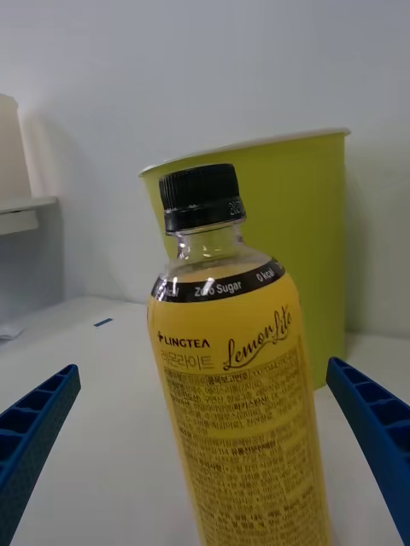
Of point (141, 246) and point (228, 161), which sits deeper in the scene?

Point (141, 246)

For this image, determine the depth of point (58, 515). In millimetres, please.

Approx. 235mm

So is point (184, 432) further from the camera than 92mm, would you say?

Yes

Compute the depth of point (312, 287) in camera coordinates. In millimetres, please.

Approx. 289mm

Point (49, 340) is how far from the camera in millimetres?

Approx. 599mm

